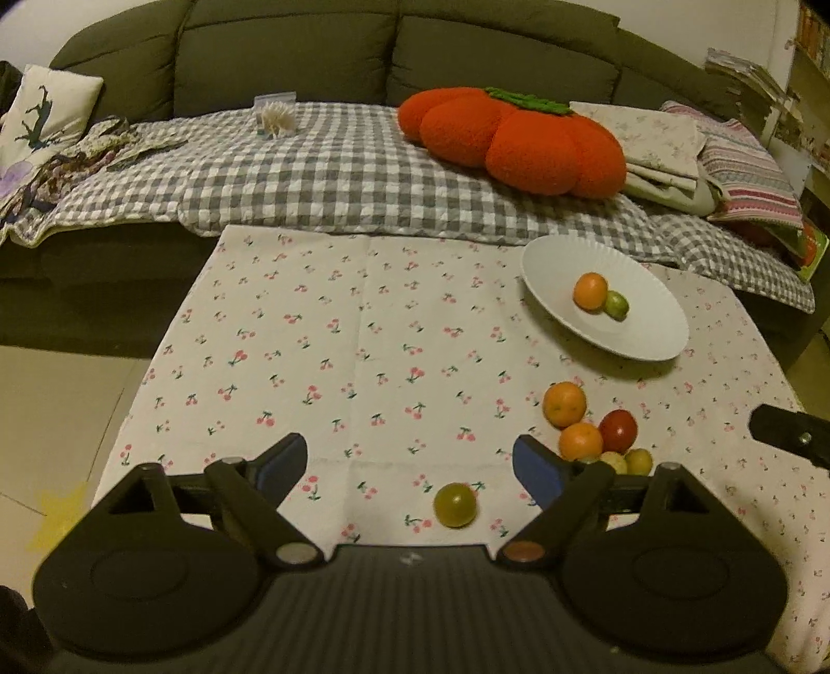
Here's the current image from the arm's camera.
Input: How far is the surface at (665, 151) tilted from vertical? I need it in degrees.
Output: 57
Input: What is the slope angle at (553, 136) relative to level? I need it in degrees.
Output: 26
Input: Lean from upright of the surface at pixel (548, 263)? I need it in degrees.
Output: 62
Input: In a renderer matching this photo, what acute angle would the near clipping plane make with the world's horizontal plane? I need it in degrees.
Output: 45
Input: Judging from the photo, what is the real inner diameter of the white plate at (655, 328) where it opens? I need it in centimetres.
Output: 19
